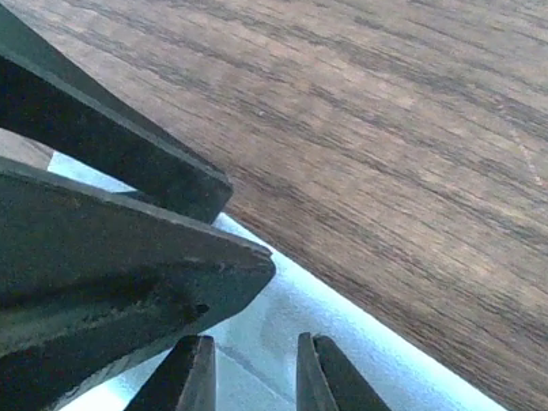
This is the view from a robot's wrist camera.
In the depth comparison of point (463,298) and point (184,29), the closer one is point (463,298).
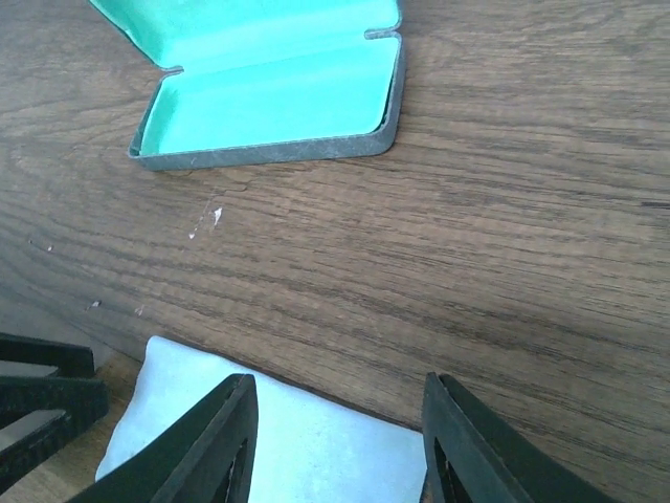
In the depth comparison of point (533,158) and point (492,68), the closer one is point (533,158).
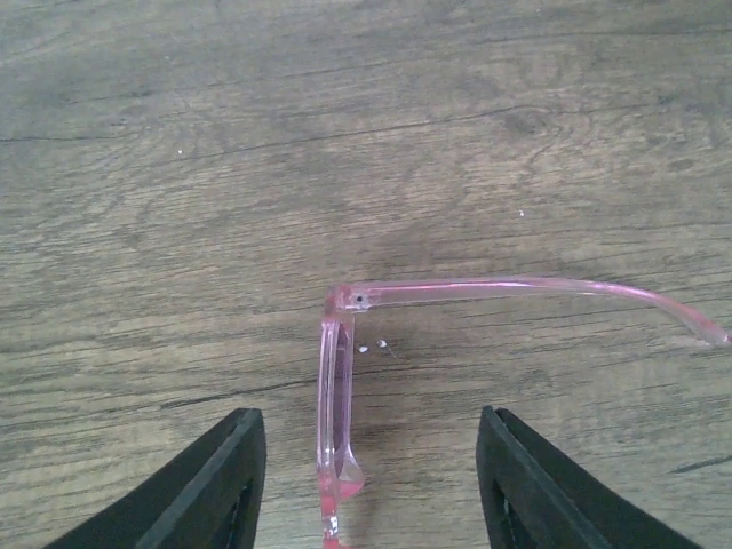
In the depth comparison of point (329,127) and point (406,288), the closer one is point (406,288).
